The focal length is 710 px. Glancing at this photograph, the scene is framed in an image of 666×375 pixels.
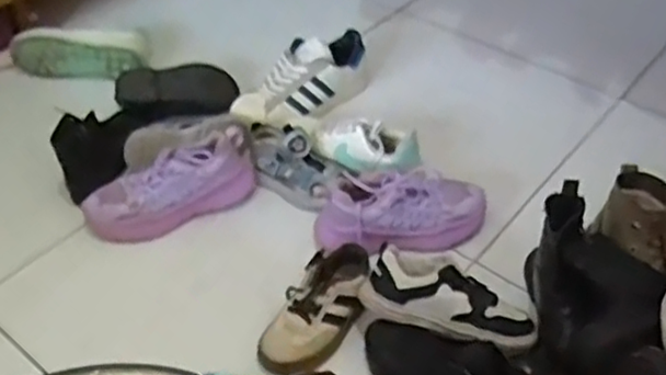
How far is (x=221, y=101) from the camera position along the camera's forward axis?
1306 mm

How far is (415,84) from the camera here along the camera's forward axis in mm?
1504

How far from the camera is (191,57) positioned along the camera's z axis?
1.426 meters

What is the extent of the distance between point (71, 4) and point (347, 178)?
881 millimetres

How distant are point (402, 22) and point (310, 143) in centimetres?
50.5

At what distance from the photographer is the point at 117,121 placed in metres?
1.188

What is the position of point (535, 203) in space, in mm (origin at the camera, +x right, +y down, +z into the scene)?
(350, 27, 1232)

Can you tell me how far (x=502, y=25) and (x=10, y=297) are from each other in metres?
1.009

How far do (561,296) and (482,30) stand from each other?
2.368ft

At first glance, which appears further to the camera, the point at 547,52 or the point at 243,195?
the point at 547,52

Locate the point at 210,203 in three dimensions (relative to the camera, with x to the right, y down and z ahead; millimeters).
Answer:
(-188, 24, 1096)

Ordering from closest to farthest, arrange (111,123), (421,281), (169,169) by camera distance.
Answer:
(421,281) → (169,169) → (111,123)

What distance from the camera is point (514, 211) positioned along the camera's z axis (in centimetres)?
116.5

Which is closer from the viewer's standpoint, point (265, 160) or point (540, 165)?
point (265, 160)

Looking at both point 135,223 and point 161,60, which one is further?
point 161,60

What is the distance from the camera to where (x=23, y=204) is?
3.628 ft

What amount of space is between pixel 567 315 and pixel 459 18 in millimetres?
763

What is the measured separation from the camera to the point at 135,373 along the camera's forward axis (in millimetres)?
432

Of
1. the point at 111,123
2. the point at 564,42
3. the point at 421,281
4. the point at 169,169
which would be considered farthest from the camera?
the point at 564,42

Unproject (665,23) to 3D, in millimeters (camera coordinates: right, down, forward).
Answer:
(571, -281, 1222)

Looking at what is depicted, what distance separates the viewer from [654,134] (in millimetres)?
1232

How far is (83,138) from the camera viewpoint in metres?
1.095

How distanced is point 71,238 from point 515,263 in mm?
726
